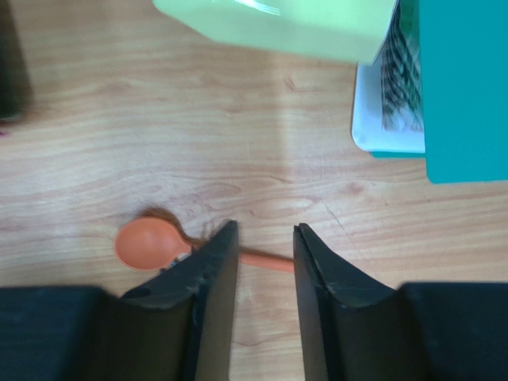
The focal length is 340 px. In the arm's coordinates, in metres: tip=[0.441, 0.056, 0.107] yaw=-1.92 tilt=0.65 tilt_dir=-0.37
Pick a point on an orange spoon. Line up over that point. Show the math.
Orange spoon: pixel (146, 242)
Where the gripper would land: (266, 184)
Gap right in the image ~ -0.084 m
Gap up in the image ~ -0.038 m
Image right, in the arm's axes = (cos(yaw), sin(yaw)) = (cos(-1.92), sin(-1.92)) = (-0.342, -0.940)
Image up, in the arm's axes = (-sin(yaw), cos(yaw)) = (0.940, -0.342)
Move = gap right * image right + gap up * image up = -0.084 * (-0.342, -0.940) + (-0.038) * (0.940, -0.342) = (-0.007, 0.092) m
Target = tip + move = (0.441, 0.056) + (-0.007, 0.092) = (0.434, 0.148) m
Distance to move = sqrt((-0.007)**2 + 0.092**2) = 0.092 m
Lined up before the move (within 0.02 m)? 0.092 >= 0.02, so no
